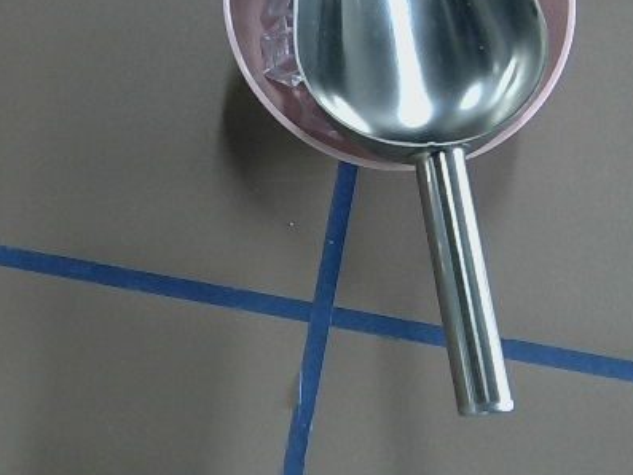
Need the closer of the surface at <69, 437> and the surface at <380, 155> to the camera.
surface at <380, 155>
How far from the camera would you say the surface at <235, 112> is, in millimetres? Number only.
372
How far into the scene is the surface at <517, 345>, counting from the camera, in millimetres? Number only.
370
